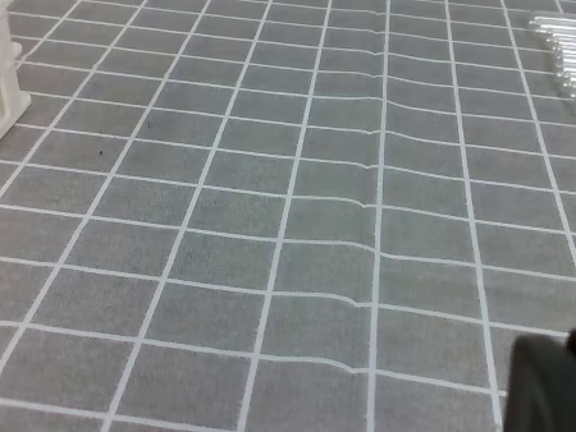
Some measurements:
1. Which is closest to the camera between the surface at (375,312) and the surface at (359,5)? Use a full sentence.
Of the surface at (375,312) and the surface at (359,5), the one in front from the camera's view is the surface at (375,312).
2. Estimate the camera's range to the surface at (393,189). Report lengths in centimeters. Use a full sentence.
The distance from the camera to the surface at (393,189) is 40.5cm.
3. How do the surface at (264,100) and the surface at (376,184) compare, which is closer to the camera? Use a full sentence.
Between the surface at (264,100) and the surface at (376,184), the one closer to the camera is the surface at (376,184).
